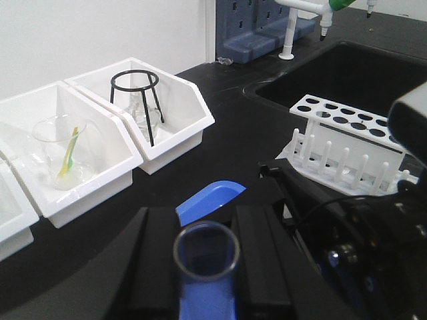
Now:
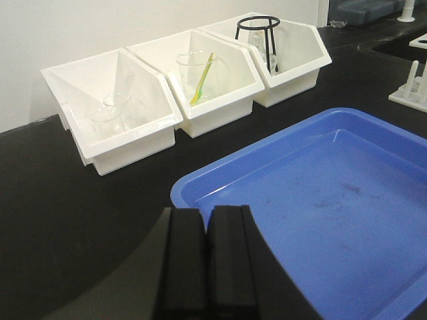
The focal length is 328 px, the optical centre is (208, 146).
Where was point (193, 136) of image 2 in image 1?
[58, 226]
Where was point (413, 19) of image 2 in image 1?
[292, 56]
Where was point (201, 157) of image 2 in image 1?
[66, 260]
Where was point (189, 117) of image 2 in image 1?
[46, 215]
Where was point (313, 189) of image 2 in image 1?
hidden
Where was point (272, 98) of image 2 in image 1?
[155, 165]
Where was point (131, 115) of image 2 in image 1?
out of view
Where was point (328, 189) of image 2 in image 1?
hidden
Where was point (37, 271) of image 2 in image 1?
out of view
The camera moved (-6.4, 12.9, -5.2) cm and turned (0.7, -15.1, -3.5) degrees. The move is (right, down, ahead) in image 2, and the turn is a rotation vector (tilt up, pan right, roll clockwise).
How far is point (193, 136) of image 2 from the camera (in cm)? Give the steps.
In image 1: (58, 226)
Lens distortion: small
Corrected for the turn = (58, 226) rotated by (-0.7, 15.1, 3.5) degrees = (149, 218)
Disparity in y = 218 − 136 = 82 px
Pixels from centre = 218 − 146 = 72 px
Depth = (focal length × move down − pixels from centre × move ahead) / disparity = (328 × 12.9 − 72 × (-5.2)) / 82 = (4231.2 − (-374.4)) / 82 = 4605.6 / 82 = 56.2 cm
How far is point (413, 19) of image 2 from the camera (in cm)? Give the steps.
In image 1: (292, 56)
Lens distortion: small
Corrected for the turn = (292, 56) rotated by (-0.7, 15.1, 3.5) degrees = (399, 59)
Disparity in y = 59 − 19 = 40 px
Pixels from centre = 59 − 146 = -87 px
Depth = (focal length × move down − pixels from centre × move ahead) / disparity = (328 × 12.9 − (-87) × (-5.2)) / 40 = (4231.2 − 452.4) / 40 = 3778.8 / 40 = 94.5 cm
